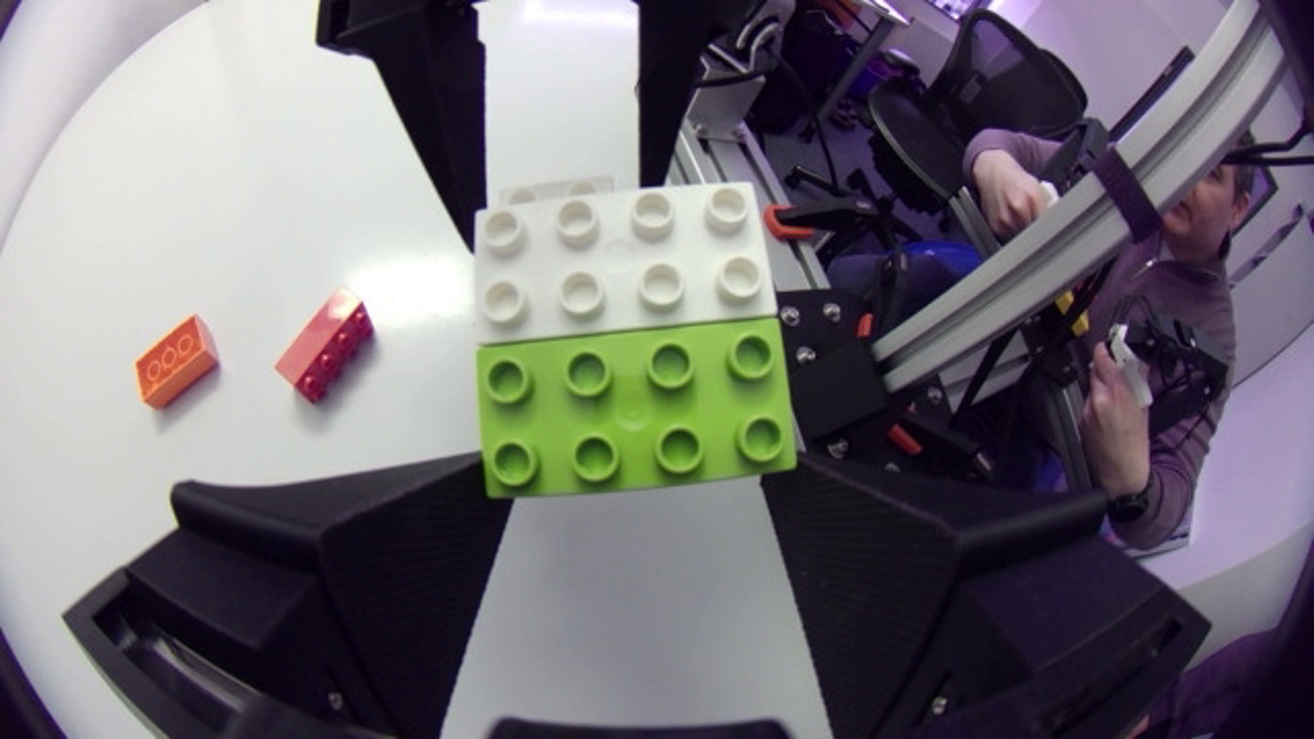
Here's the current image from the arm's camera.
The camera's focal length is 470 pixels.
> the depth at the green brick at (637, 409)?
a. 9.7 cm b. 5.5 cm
a
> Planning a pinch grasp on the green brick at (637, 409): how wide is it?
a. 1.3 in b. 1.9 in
a
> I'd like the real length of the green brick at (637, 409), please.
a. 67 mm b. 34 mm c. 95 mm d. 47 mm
a
